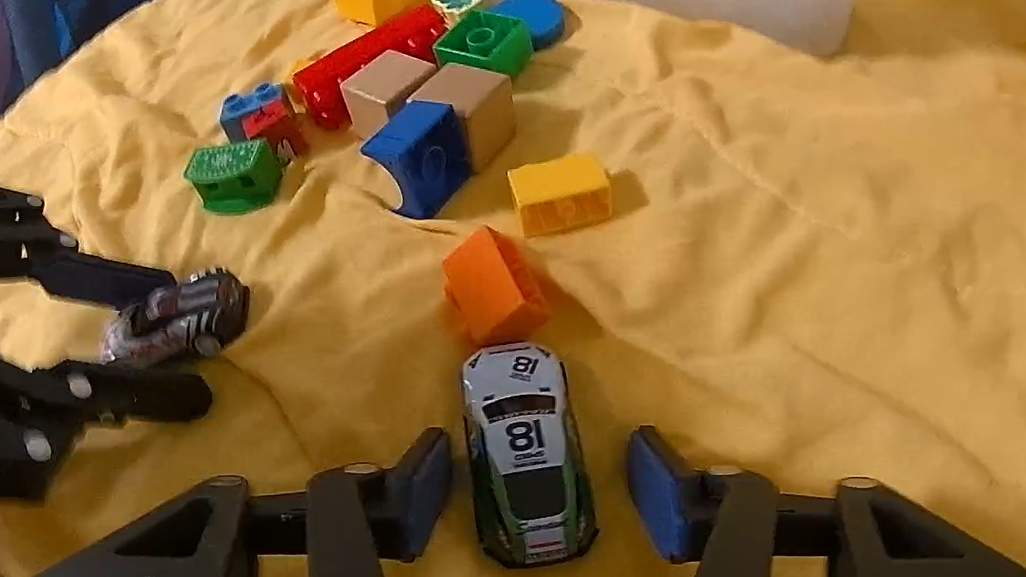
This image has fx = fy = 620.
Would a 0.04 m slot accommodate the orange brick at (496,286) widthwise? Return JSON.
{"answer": true}
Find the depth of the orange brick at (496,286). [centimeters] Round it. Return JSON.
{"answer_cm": 17}
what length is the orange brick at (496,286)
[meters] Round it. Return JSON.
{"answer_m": 0.03}
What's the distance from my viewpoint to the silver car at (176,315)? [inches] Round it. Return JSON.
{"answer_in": 7}
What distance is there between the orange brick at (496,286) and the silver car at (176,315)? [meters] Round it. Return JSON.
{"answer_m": 0.10}
